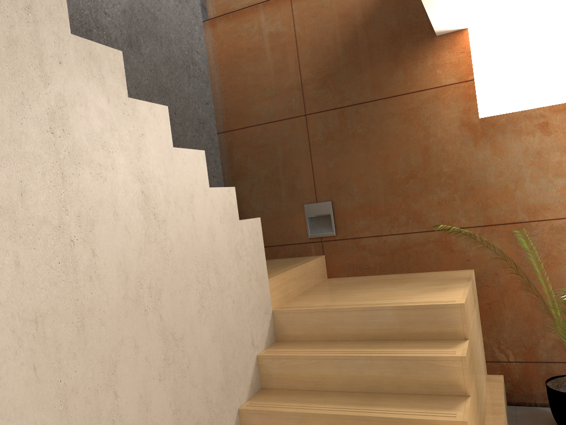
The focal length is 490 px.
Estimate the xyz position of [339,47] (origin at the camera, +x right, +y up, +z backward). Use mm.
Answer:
(412, 1212, -3601)

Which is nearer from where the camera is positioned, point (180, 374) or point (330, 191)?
point (180, 374)

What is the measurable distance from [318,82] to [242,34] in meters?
0.77

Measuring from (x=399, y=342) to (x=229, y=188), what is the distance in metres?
1.17

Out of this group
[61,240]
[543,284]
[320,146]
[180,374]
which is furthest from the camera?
[320,146]

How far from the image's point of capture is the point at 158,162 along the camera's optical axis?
80.1 inches

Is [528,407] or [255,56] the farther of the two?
[255,56]

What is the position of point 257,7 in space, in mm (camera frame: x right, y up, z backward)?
(-202, 1606, -3845)

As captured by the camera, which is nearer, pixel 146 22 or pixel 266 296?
pixel 266 296

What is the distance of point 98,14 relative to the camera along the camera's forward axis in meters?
2.95

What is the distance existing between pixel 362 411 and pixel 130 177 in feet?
4.62

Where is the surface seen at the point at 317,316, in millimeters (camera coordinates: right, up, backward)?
(192, -575, -2720)

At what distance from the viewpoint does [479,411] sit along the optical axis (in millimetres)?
2479

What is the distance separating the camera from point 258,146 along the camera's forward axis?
12.8 ft

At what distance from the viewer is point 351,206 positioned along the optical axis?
143 inches

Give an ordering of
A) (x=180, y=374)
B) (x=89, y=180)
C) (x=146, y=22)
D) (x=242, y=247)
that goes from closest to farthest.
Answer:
(x=89, y=180) → (x=180, y=374) → (x=242, y=247) → (x=146, y=22)

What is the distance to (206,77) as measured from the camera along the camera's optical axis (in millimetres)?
4015

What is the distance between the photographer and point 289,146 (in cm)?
381

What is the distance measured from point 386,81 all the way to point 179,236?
2.08 metres

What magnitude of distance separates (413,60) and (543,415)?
246 centimetres

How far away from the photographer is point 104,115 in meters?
1.78

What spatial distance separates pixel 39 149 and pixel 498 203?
2.78 m

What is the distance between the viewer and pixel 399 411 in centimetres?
212
